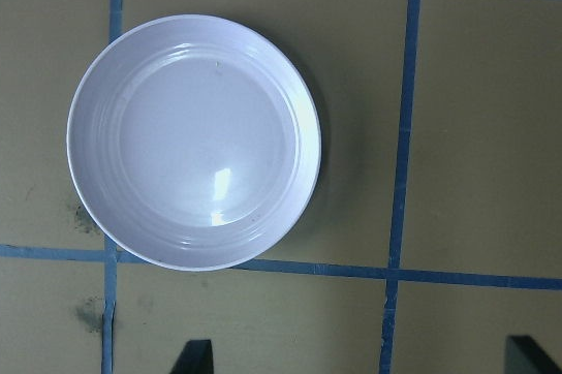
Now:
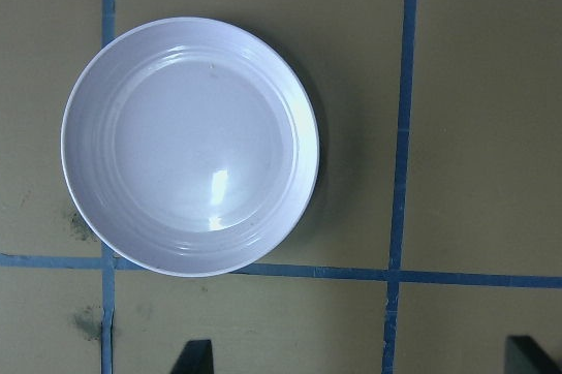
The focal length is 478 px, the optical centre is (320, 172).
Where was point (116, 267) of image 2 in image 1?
[118, 259]
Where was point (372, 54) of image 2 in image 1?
[375, 54]
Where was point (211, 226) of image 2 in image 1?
[213, 222]
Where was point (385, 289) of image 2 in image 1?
[384, 287]
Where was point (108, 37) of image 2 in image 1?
[116, 33]
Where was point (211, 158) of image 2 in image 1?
[214, 154]
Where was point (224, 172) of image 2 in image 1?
[227, 168]
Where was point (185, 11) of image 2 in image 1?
[191, 9]
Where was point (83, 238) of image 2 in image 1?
[86, 230]
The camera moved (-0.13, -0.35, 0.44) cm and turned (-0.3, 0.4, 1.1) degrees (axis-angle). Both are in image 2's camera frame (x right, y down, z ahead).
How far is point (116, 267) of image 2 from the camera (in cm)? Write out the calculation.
In image 1: (118, 259)
Lens distortion: small
Corrected for the turn = (118, 259) rotated by (0.3, -0.4, -1.1) degrees = (116, 261)
Parallax in y = 261 - 267 = -6 px, too small to triangulate
Depth by eye ≈ 40.6 cm
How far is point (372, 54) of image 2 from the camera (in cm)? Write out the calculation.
In image 1: (375, 54)
Lens distortion: small
Corrected for the turn = (375, 54) rotated by (0.3, -0.4, -1.1) degrees = (369, 50)
Parallax in y = 50 - 54 = -4 px, too small to triangulate
Depth by eye ≈ 38.8 cm
